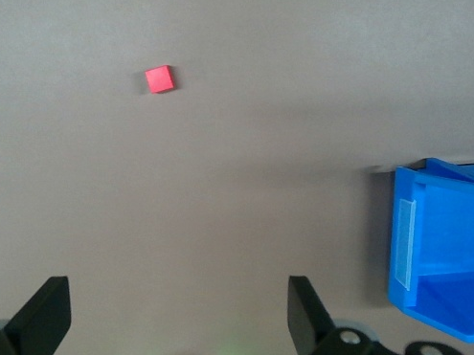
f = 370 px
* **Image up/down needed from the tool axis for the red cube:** Up.
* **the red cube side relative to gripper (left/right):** Left.
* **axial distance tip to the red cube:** 40.9 centimetres.
